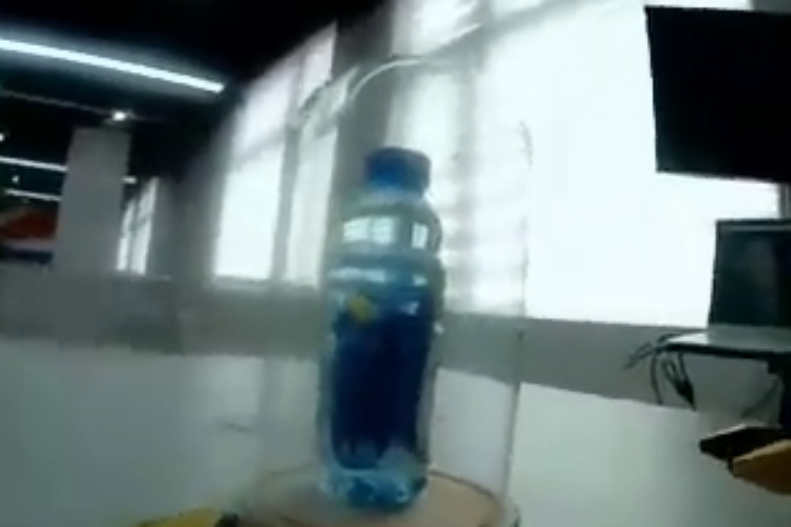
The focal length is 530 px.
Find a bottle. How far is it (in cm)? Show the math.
Pixel: (385, 274)
Endpoints: (329, 326), (435, 332)
Size in pixels = √((435 − 329)² + (332 − 326)²) = 106 px
Real size ≈ 5.7 cm
Depth = focal length × real size / size in pixels = 530 × 5.7 / 106 = 28.5 cm
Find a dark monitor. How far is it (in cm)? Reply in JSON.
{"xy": [782, 99], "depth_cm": 77.6}
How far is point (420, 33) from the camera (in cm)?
253.7
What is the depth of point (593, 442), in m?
0.583
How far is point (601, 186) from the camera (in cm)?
159.1
